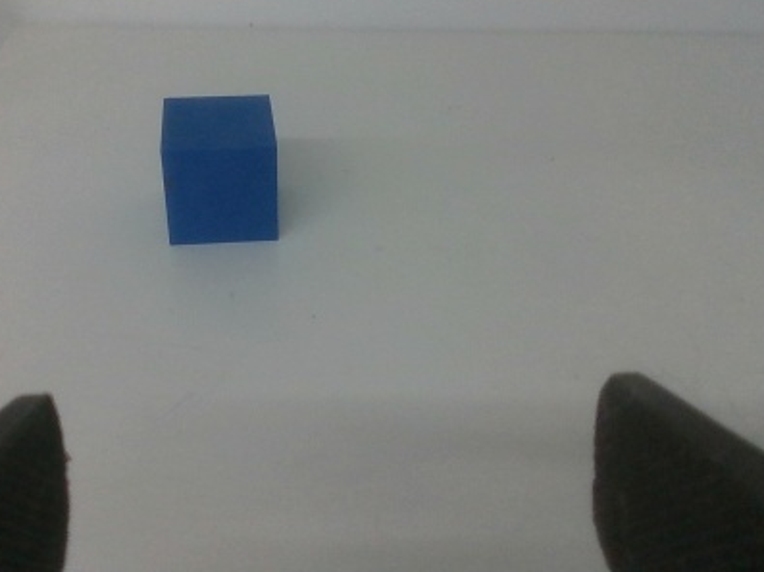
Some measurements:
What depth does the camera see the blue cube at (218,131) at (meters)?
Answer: approximately 0.383 m
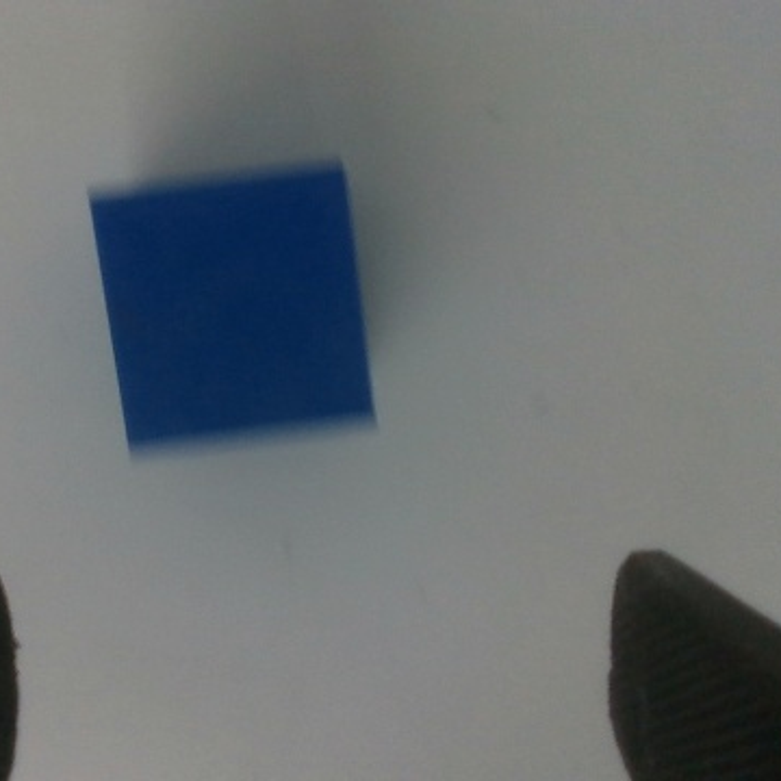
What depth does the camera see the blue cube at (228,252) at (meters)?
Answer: approximately 0.186 m
